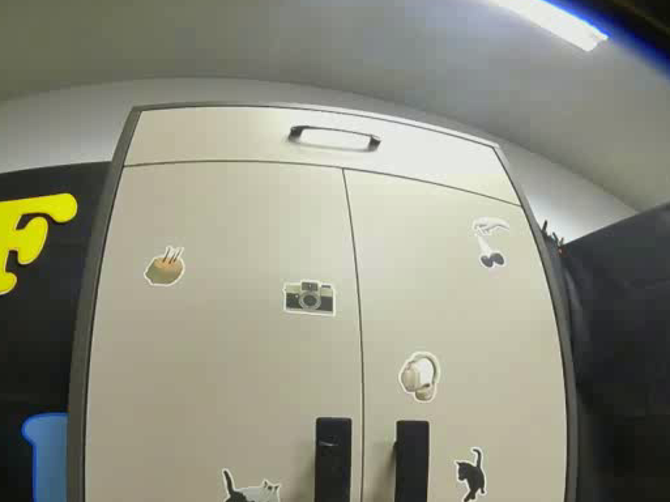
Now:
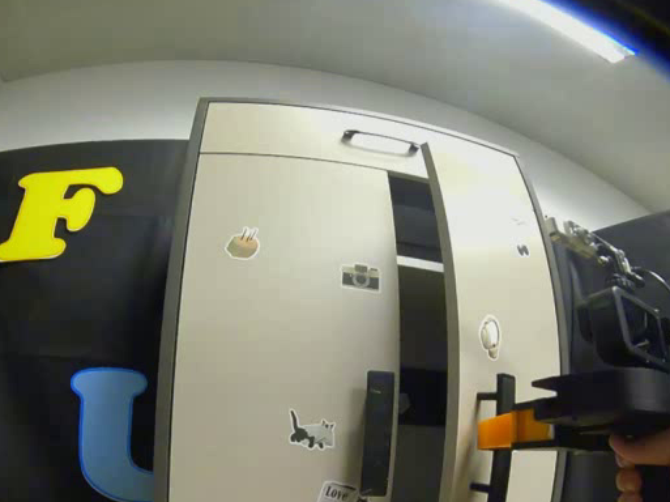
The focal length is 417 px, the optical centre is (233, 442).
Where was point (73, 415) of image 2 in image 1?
[26, 463]
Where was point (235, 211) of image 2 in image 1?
[159, 228]
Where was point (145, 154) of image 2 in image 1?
[100, 178]
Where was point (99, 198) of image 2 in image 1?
[52, 227]
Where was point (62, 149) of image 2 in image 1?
[18, 176]
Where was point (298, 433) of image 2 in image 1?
[234, 497]
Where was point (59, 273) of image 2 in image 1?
[9, 311]
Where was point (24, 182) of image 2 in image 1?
out of view
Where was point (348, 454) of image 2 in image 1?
out of view
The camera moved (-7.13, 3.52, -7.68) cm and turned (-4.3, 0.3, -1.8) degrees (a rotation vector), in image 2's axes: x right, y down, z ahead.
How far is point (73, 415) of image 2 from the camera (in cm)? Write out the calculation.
In image 1: (26, 463)
Lens distortion: too large to triangulate
Depth by eye ≈ 77.1 cm
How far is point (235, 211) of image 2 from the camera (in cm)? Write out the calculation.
In image 1: (159, 228)
Lens distortion: too large to triangulate
Depth by eye ≈ 42.1 cm
